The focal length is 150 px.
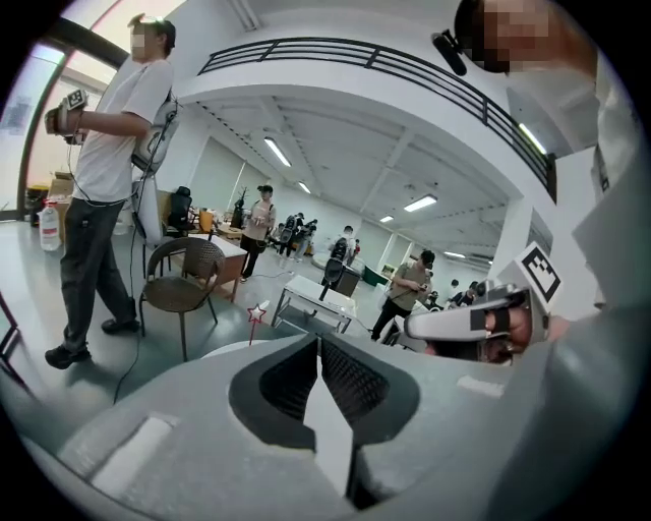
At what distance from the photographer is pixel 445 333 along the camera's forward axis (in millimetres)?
105

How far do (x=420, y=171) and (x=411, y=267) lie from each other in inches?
64.82

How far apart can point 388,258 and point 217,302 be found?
16.532 feet

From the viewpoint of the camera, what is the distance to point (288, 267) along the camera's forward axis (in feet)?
14.61

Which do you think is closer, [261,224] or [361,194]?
[261,224]

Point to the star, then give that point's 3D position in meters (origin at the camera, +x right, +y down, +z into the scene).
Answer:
(256, 314), at (-0.145, 0.130, 0.324)

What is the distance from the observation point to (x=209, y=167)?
10.492ft

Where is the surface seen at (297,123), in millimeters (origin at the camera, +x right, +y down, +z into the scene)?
(-404, -2357, 2169)

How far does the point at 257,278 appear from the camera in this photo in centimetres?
300.5

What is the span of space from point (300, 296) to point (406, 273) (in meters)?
1.52

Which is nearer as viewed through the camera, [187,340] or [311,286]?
[187,340]

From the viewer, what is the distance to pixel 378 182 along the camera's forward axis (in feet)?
9.60

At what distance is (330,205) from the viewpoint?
503.8 cm

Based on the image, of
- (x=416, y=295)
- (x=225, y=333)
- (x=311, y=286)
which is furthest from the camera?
(x=416, y=295)

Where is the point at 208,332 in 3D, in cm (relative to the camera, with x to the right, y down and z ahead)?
(-91.4, 60.5, 101.1)

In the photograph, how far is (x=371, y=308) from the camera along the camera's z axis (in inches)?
148.71

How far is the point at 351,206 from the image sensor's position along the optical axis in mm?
4864

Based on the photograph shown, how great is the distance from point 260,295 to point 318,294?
142.2cm
